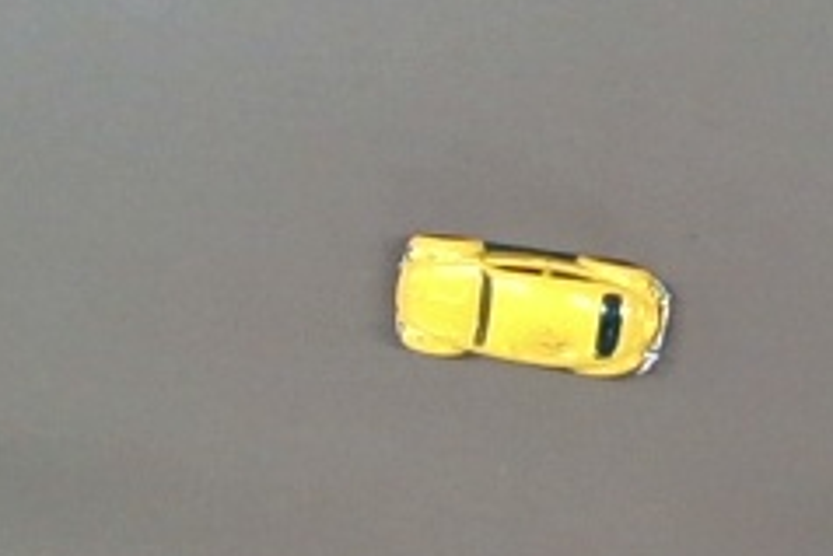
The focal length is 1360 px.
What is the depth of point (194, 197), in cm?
56.2
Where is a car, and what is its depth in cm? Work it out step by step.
Position in the image: (537, 305)
Edges: (397, 290), (668, 327)
Apparent size = sqrt((668 - 397)**2 + (327 - 290)**2) = 274 px
Physical size ~ 10.8 cm
Depth = focal length * physical size / apparent size = 1360 * 10.8 / 274 = 53.6 cm
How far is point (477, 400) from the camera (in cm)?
57.1
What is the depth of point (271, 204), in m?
0.56
